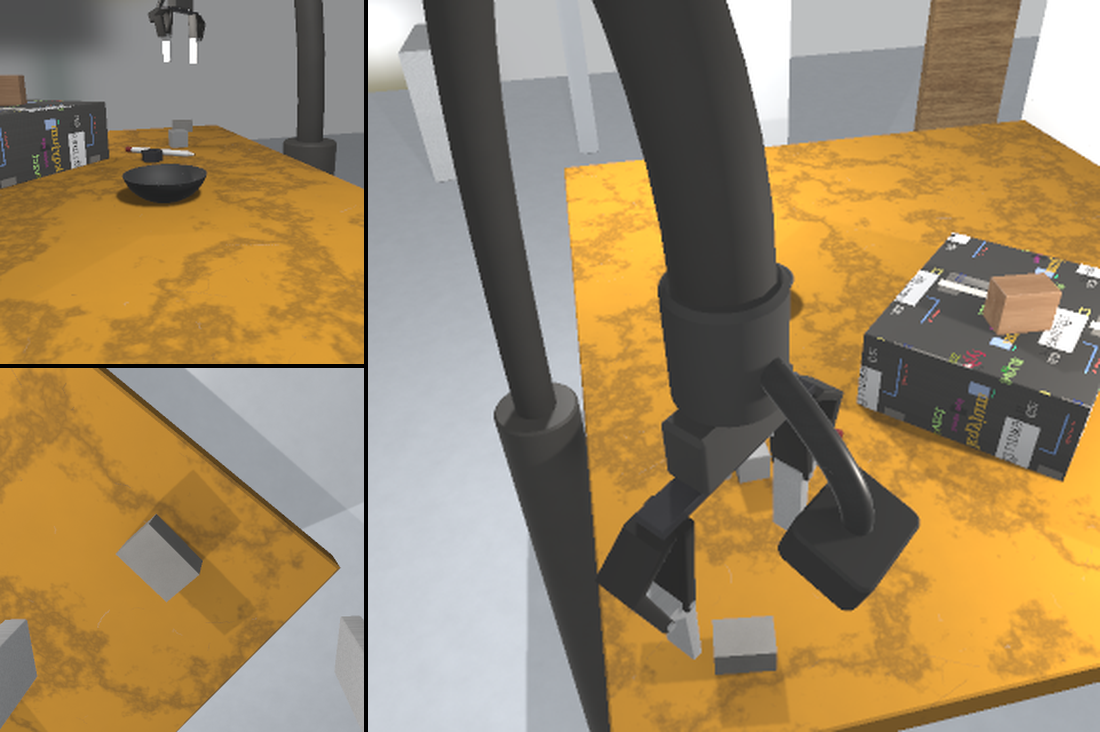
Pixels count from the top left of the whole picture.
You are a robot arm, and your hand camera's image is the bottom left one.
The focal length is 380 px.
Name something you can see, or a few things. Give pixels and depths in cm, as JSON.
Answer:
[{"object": "block", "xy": [161, 558], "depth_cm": 25.6}]

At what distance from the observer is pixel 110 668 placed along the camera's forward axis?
32.4 centimetres

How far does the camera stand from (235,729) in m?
1.393

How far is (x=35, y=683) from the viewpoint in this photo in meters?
0.339

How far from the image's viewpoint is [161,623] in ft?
0.994

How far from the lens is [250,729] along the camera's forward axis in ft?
4.545

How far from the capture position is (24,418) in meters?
0.262

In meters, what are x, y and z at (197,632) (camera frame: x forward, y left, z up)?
(0.302, -0.013, -0.065)

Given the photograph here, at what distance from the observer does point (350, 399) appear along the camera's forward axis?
961 mm

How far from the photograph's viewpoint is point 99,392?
0.250 metres

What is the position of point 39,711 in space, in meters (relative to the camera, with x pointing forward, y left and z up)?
(0.349, 0.119, -0.137)
